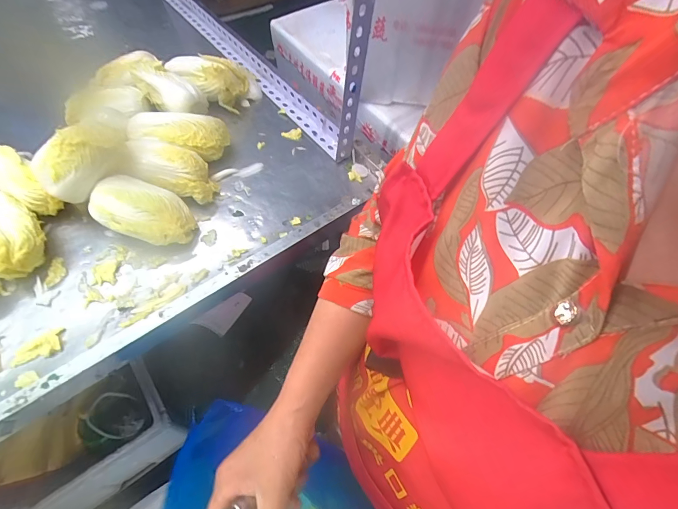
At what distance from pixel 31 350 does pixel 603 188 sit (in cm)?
58.5

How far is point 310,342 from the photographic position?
0.336 metres

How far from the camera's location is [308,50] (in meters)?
0.830

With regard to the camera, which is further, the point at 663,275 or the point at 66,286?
the point at 66,286

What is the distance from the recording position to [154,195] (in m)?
0.502

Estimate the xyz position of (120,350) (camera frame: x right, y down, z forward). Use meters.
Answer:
(-0.263, 0.115, 0.433)

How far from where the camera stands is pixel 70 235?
54.4 centimetres

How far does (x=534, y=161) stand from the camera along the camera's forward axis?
177 millimetres

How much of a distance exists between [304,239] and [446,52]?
407 mm

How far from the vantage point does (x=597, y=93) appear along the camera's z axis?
6.00 inches

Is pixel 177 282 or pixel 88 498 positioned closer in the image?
pixel 177 282

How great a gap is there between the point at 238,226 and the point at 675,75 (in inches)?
20.01

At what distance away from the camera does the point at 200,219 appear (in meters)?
0.562

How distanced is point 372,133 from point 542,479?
26.99 inches

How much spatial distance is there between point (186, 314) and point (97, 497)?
638 mm

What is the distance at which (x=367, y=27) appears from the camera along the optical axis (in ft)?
1.496

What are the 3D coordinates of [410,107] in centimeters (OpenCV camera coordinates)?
(14.2, -29.2, 71.3)

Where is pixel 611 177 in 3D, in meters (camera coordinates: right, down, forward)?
(0.109, -0.031, 0.144)

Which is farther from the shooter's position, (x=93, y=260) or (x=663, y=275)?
(x=93, y=260)

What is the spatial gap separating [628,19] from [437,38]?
526 millimetres

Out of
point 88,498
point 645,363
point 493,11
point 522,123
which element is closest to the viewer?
point 645,363

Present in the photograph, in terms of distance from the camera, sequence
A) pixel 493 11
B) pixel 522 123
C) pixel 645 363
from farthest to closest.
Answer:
pixel 493 11
pixel 522 123
pixel 645 363

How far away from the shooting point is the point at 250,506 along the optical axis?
0.297 meters
